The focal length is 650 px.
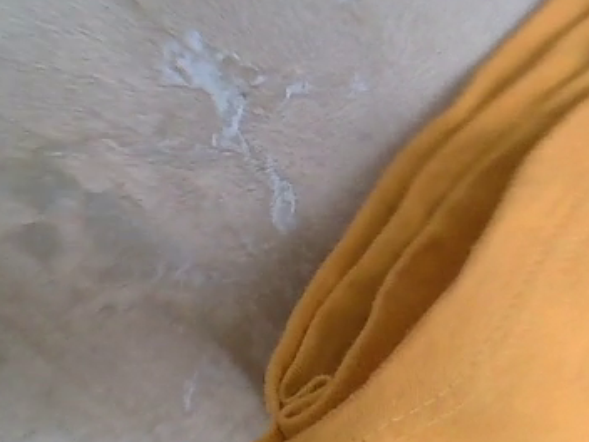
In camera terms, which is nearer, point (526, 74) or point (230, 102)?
point (230, 102)

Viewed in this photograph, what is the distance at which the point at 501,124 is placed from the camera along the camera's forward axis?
132 mm

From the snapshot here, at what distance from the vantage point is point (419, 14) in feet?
0.405

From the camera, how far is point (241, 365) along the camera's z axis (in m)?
0.118

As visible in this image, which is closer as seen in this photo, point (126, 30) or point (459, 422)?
point (126, 30)

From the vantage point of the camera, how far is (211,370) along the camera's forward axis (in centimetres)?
11.6

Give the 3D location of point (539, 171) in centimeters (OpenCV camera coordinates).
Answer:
(4.9, -1.0, 13.3)

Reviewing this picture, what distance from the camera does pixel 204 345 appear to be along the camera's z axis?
0.115 m

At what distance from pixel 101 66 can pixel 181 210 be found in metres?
0.026

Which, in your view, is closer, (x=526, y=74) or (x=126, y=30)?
(x=126, y=30)

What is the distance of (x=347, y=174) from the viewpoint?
4.79 inches

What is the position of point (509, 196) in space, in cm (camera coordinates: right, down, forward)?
(4.2, -0.5, 13.1)

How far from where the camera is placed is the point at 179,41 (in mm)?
106

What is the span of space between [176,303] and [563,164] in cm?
8.4

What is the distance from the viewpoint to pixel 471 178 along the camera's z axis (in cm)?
12.9

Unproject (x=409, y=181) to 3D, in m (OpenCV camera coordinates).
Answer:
(0.022, -0.007, 0.127)

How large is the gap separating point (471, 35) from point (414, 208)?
0.116ft

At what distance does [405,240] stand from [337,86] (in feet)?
0.104

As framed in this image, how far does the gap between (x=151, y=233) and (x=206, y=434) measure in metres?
0.039

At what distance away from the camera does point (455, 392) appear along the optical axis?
132mm

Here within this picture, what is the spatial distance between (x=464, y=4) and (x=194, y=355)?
0.273 ft
